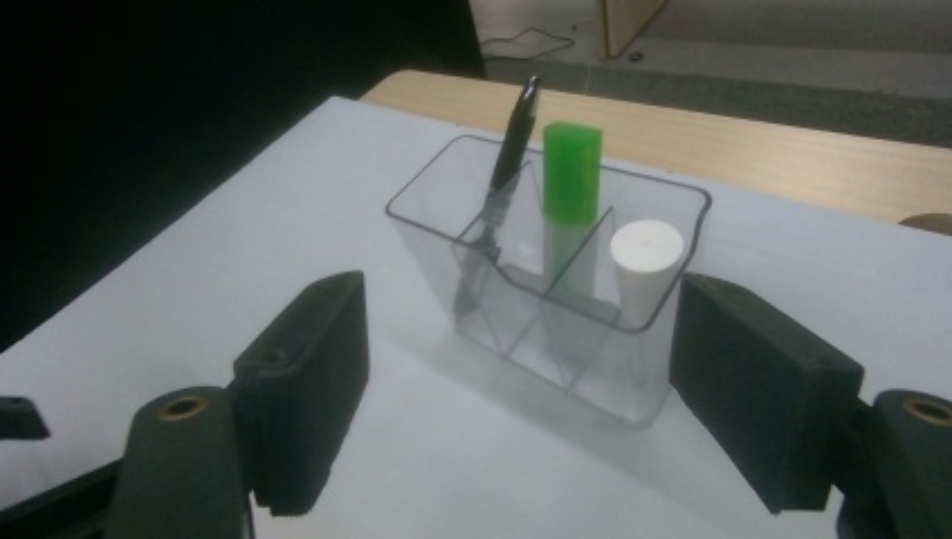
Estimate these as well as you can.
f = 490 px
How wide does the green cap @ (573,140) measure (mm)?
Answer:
23 millimetres
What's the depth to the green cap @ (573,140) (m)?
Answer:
0.198 metres
